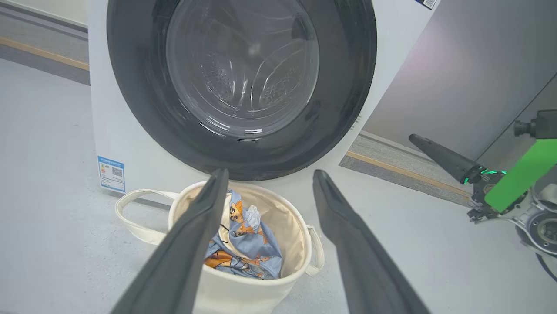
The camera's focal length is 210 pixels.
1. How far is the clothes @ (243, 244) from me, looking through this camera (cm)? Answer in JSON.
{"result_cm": 41.7}
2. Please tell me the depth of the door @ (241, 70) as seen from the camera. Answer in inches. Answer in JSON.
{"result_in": 17.9}
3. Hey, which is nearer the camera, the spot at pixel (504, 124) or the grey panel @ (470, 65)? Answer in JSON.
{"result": "grey panel @ (470, 65)"}
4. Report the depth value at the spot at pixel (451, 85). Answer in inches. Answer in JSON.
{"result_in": 49.0}
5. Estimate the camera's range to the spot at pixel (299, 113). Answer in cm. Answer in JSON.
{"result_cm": 44.9}
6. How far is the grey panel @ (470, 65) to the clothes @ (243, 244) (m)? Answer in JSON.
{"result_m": 1.570}
